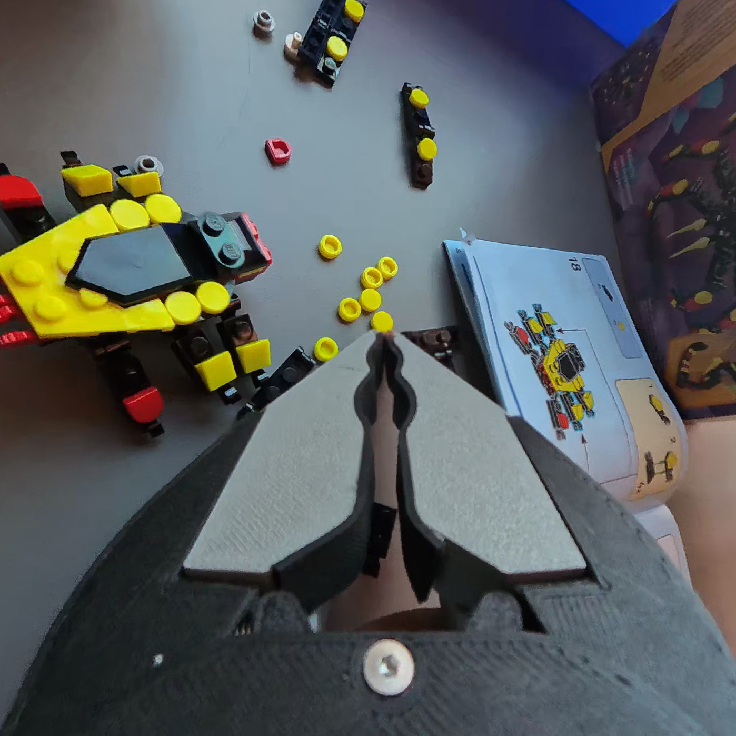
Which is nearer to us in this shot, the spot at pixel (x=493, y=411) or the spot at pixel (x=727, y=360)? The spot at pixel (x=493, y=411).
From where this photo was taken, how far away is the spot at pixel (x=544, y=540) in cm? 6.7 cm.
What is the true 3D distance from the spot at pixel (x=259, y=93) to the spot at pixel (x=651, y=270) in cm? 19.4 cm.
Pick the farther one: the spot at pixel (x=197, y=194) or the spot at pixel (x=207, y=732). The spot at pixel (x=197, y=194).
